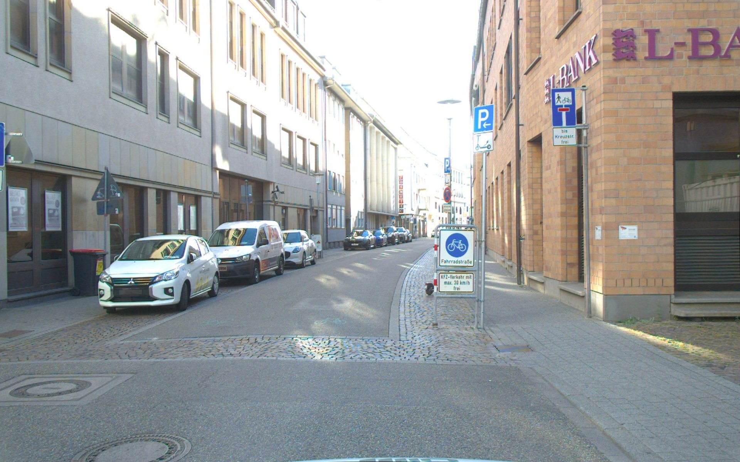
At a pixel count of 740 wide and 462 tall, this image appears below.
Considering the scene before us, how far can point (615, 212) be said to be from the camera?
10.0 meters

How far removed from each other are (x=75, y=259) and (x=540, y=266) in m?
11.4

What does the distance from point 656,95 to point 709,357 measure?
4.48 m

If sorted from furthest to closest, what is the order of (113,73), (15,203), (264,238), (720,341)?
(264,238)
(113,73)
(15,203)
(720,341)

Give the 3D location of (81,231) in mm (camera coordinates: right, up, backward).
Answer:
(-7174, -111, -15140)

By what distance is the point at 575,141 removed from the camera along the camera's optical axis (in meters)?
12.7

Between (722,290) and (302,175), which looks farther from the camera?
(302,175)

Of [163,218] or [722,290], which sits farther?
[163,218]

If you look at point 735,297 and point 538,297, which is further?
point 538,297

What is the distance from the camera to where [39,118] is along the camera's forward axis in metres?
13.4

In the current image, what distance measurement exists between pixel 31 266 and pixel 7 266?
1043 mm

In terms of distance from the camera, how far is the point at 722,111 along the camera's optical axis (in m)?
11.4

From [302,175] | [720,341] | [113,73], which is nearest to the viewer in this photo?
[720,341]

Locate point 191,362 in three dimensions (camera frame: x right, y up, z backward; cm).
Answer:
(-214, -150, -723)

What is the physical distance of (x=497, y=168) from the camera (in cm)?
2690

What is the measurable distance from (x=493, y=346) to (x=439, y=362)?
156cm

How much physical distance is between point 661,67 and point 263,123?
24521mm

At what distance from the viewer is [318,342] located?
868cm

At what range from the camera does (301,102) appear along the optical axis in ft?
128

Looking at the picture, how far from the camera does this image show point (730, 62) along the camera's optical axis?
397 inches

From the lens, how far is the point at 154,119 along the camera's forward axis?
19466mm

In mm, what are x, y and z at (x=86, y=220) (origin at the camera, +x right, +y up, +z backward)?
(-7178, 155, -15412)

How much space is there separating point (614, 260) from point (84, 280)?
11.6 m
